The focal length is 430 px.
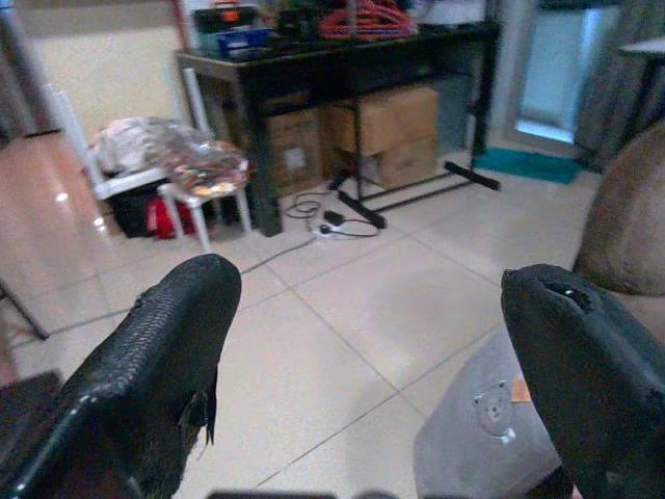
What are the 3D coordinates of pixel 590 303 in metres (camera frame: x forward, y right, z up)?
(0.076, 0.045, -0.010)

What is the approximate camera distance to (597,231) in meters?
0.756

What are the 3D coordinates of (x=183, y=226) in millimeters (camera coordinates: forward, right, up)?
(1784, -650, 99)

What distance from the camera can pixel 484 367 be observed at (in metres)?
0.728

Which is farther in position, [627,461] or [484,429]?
[484,429]

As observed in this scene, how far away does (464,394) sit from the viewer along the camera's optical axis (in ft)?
2.403

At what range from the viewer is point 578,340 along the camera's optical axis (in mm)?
71

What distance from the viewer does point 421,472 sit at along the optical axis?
2.745 ft

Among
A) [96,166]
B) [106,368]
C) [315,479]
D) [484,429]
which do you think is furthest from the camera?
[96,166]

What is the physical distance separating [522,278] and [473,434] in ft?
2.231

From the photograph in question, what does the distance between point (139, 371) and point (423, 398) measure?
1078 millimetres

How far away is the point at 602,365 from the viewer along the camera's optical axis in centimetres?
6.6

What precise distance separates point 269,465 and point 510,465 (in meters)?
0.536

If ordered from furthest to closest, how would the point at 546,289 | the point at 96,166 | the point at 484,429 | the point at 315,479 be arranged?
the point at 96,166, the point at 315,479, the point at 484,429, the point at 546,289

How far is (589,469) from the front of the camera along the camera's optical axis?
0.230 ft

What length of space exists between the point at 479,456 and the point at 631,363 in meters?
0.706

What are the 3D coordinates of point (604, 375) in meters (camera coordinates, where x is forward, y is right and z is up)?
(0.066, 0.041, -0.019)

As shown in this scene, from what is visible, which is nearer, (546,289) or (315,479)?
(546,289)

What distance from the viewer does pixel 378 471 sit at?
91.2 cm

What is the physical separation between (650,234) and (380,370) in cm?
68.3

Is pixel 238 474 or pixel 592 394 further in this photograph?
pixel 238 474

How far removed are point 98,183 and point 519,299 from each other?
1851 millimetres

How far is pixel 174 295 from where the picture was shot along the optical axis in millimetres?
75
